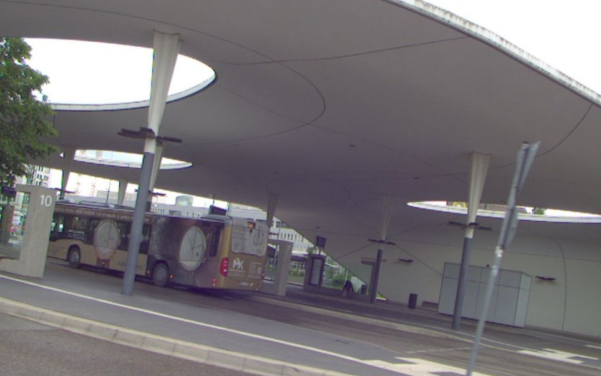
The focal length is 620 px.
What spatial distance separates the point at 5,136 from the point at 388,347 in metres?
18.6

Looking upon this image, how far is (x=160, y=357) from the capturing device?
27.9 feet

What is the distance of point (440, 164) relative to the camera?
2723 cm

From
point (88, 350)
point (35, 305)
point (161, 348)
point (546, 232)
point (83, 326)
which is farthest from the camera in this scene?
point (546, 232)

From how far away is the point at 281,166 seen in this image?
3394 centimetres

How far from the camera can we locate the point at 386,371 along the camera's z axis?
952 cm

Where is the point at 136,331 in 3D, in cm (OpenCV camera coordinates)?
(-264, 220, 964)

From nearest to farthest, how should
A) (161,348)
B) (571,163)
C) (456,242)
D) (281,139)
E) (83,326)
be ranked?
(161,348) → (83,326) → (571,163) → (281,139) → (456,242)

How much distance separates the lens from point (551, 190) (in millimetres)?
28729

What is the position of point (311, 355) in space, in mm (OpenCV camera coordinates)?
(183, 2663, 10005)

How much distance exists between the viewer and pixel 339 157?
96.0 ft

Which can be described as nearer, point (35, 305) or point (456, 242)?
point (35, 305)

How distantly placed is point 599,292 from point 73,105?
3565cm

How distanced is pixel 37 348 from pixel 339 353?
202 inches

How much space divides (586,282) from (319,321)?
30.0 m

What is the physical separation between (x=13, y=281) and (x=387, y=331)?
37.5 feet

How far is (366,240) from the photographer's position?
2098 inches

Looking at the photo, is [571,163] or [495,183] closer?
[571,163]

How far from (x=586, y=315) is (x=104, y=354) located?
1638 inches

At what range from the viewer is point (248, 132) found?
2737cm

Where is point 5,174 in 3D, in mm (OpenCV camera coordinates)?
(-12391, -516, 25876)

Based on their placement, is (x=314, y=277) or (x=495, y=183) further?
(x=314, y=277)

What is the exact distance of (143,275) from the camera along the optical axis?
25.1 m
